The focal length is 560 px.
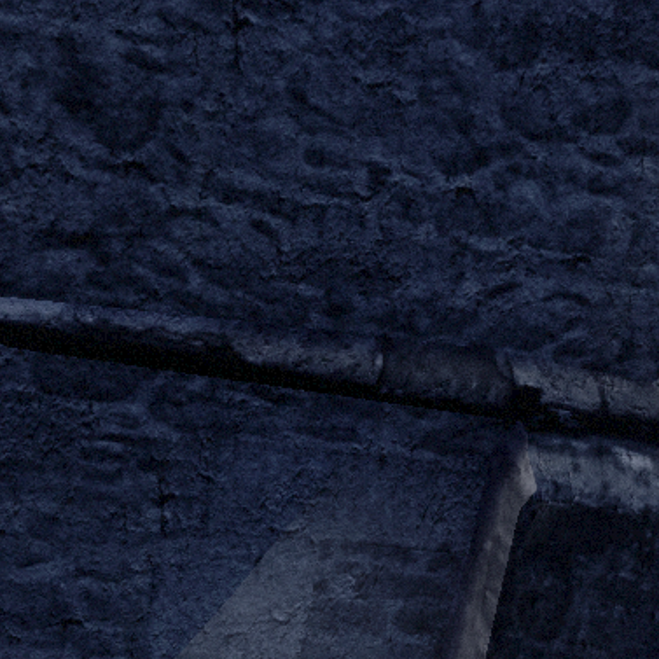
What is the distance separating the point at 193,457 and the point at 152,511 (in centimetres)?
28

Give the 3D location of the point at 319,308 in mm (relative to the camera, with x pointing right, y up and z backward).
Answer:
(-46, 86, -2324)

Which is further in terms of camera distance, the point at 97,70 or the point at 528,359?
the point at 528,359

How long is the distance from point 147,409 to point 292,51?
151 cm

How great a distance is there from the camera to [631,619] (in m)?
2.35

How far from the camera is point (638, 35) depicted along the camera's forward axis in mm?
2362

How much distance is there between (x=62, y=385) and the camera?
7.14 feet

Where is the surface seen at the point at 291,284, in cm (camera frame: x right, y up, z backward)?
(-16, 18, -229)

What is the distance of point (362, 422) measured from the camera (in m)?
2.43

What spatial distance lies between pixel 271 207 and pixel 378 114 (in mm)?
563

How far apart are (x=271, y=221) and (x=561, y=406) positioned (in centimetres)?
145

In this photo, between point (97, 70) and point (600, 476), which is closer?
point (97, 70)

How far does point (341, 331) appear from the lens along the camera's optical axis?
7.73 feet

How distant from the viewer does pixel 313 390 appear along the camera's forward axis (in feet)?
7.53

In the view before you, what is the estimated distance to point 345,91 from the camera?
2.21m

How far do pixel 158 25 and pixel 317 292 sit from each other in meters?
1.15

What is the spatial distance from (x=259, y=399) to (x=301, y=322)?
0.37 metres

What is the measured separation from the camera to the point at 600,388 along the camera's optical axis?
2462 millimetres

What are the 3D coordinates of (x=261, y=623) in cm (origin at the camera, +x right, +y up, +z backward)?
(-31, -132, -247)

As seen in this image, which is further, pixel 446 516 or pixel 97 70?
pixel 446 516

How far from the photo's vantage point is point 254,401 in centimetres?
233
